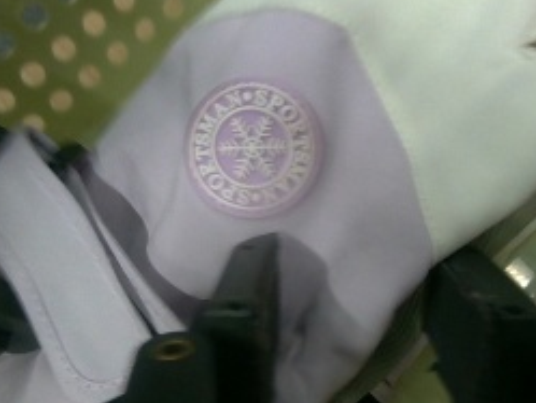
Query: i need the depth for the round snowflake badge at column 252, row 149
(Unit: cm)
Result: 9.1
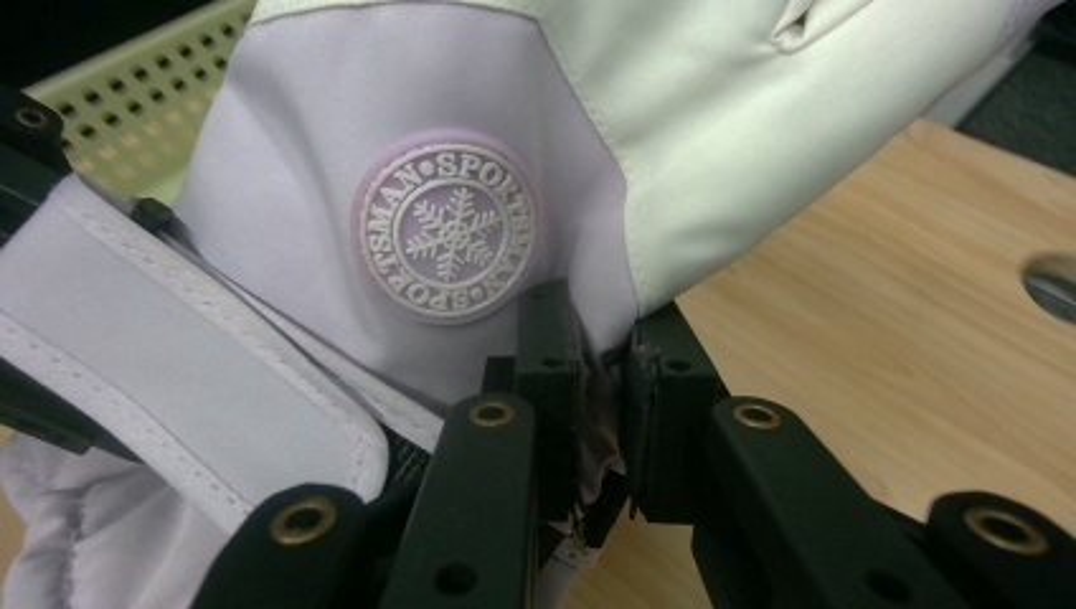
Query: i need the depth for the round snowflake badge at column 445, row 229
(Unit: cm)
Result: 9.5
